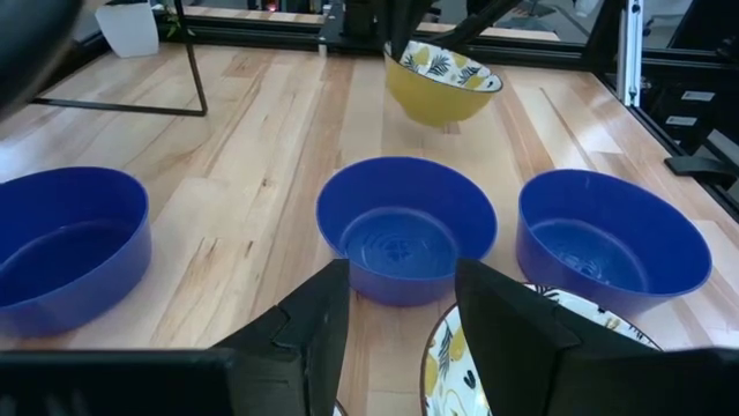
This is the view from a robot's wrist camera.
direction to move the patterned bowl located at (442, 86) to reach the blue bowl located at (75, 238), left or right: left
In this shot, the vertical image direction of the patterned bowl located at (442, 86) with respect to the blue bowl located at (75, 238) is up.
